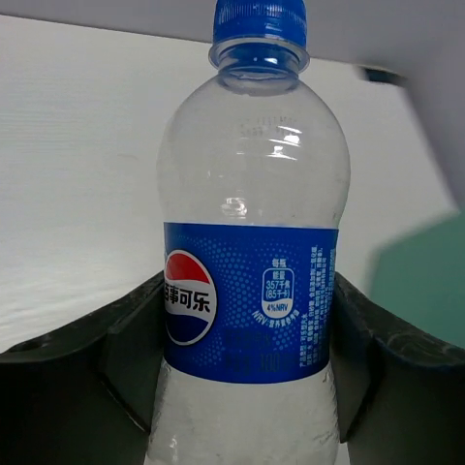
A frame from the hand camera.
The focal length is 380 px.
Q1. Distance of the blue label at x=249, y=288 from the lens (inches)? Just the number.
A1. 3.9

Q2. how wide would u say the blue label at x=249, y=288 is
(in inches) Just the number.
A2. 1.9

Q3. If I'm looking through this camera, how far away is the bottle at x=254, y=160 (inches)? Just the number.
A3. 3.9

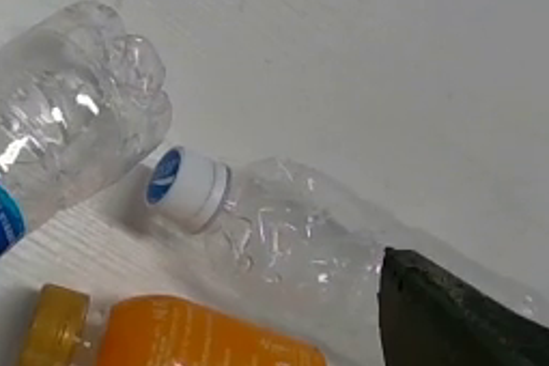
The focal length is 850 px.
Q4. Distance of the crushed blue-labelled bottle at x=65, y=110 from the lens (inches)? Just the number.
A4. 11.8

Q5. how wide would u say the white cap at x=184, y=190 is
(in inches) Just the number.
A5. 1.2

Q6. If I'm looking through this camera, how far away is the white cap at x=184, y=190 (inches)? Just the number.
A6. 13.2

